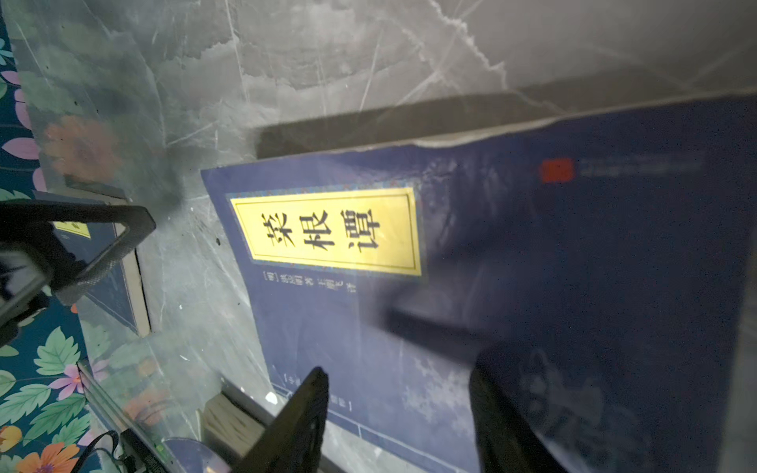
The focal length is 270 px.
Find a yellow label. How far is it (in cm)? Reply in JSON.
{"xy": [351, 229], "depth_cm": 10.1}
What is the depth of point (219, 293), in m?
0.19
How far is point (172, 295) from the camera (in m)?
0.23
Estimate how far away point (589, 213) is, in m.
0.07
